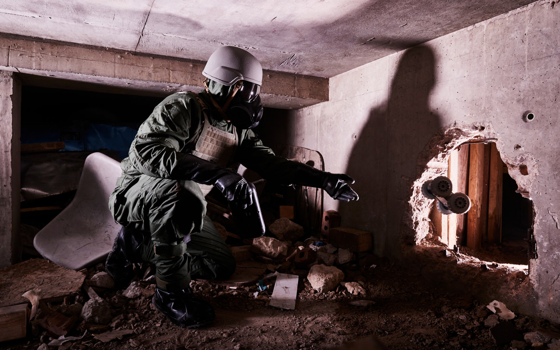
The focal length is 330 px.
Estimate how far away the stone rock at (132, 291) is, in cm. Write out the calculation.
Opposite edges: (138, 282), (124, 296)
Actual size ≈ 15.4 cm
Size in pixels = √((138 − 124)² + (296 − 282)²) = 20 px
Depth = focal length × actual size ÷ size in pixels = 330 × 15.4 ÷ 20 = 254.1 cm
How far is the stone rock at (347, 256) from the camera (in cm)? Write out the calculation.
Opposite edges: (338, 256), (355, 256)
Actual size ≈ 18.2 cm
Size in pixels = 355 − 338 = 17 px
Depth = focal length × actual size ÷ size in pixels = 330 × 18.2 ÷ 17 = 353.3 cm
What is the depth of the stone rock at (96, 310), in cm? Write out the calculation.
Opposite edges: (80, 315), (111, 315)
Actual size ≈ 20.8 cm
Size in pixels = 111 − 80 = 31 px
Depth = focal length × actual size ÷ size in pixels = 330 × 20.8 ÷ 31 = 221.4 cm
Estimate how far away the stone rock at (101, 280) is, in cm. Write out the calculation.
Opposite edges: (89, 280), (114, 284)
Actual size ≈ 21.0 cm
Size in pixels = √((114 − 89)² + (284 − 280)²) = 25 px
Depth = focal length × actual size ÷ size in pixels = 330 × 21.0 ÷ 25 = 277.2 cm
